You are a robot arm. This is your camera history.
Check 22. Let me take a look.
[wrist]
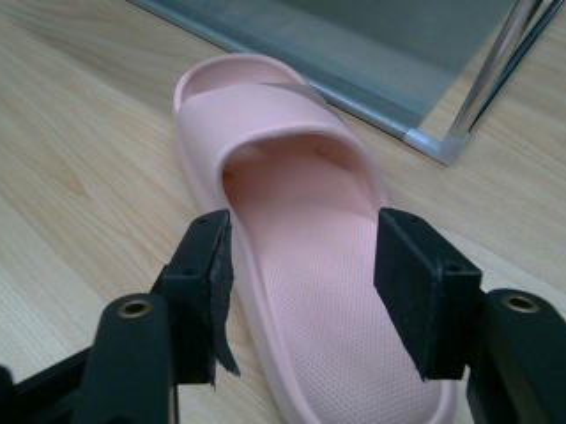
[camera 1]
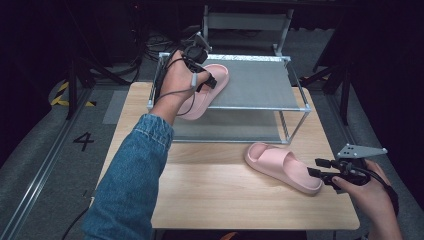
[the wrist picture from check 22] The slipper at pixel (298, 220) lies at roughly 21.8 cm from the camera.
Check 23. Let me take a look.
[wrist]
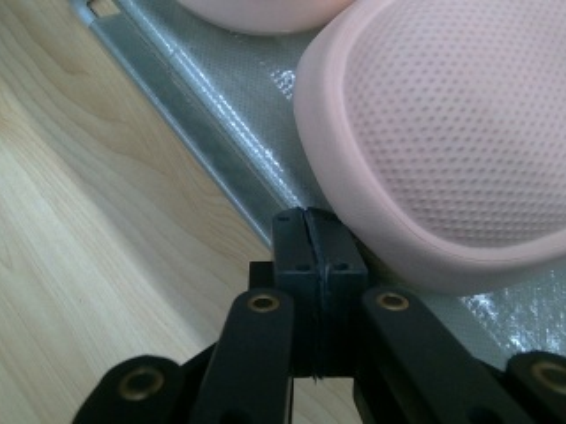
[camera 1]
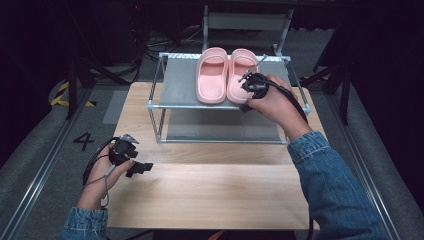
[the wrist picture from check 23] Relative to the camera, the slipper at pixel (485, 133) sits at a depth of 9.9 cm.
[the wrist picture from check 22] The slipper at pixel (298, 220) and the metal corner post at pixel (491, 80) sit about 12.4 cm from each other.
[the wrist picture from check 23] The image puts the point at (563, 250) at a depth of 8.4 cm.
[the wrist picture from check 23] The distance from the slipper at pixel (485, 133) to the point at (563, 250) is 3.3 cm.
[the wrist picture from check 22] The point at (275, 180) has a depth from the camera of 23.8 cm.
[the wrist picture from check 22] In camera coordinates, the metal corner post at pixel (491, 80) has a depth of 20.0 cm.
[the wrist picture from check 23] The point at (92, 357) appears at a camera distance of 27.7 cm.
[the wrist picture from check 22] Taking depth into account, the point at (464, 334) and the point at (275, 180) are 17.4 cm apart.
